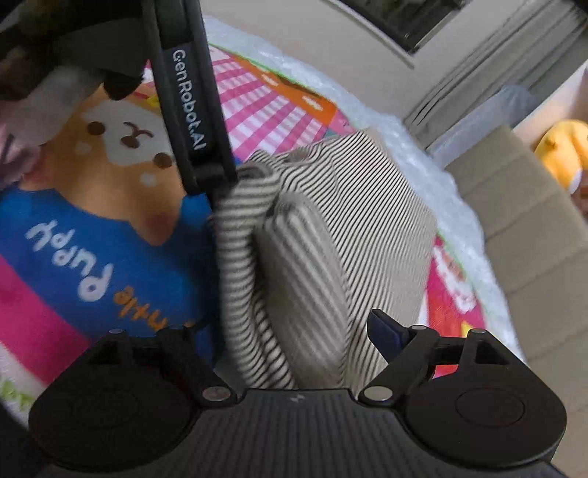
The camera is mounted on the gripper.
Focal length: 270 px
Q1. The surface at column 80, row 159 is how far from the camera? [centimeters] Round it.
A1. Looks like 14 cm.

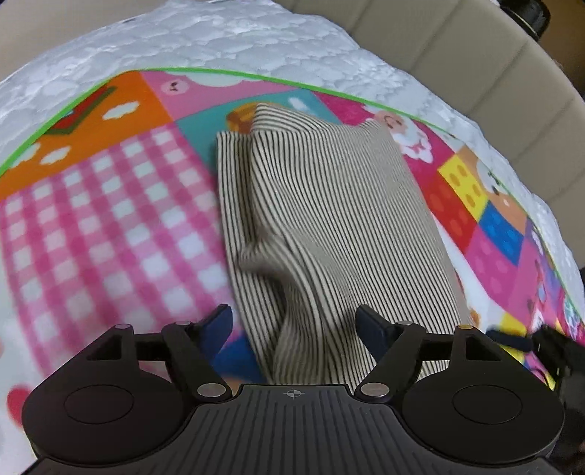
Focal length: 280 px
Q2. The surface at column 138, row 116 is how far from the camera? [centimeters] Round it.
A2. Looks like 22 cm.

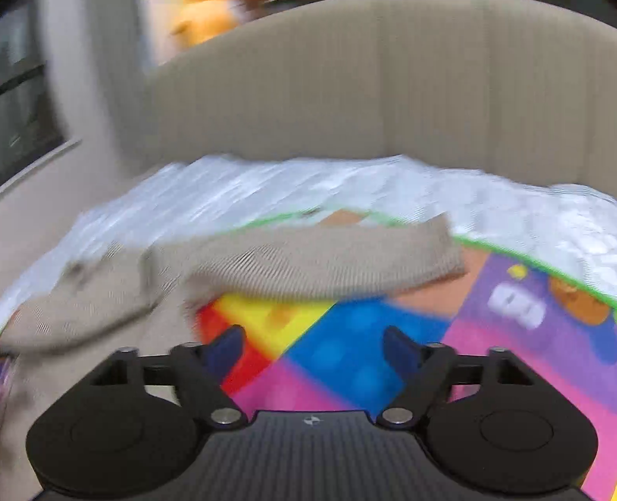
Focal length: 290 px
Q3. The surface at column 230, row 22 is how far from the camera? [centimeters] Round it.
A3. Looks like 65 cm.

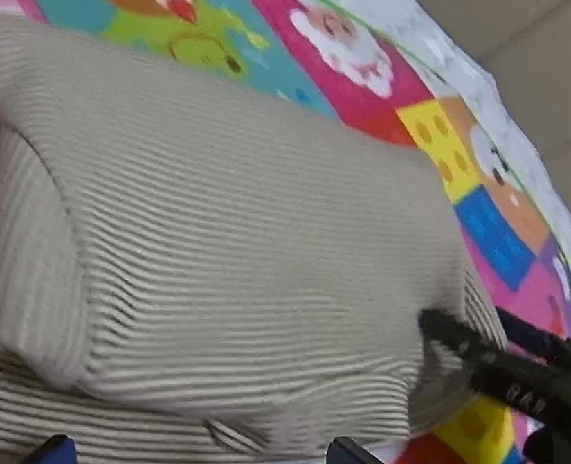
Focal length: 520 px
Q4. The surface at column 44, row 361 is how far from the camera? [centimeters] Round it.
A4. Looks like 14 cm.

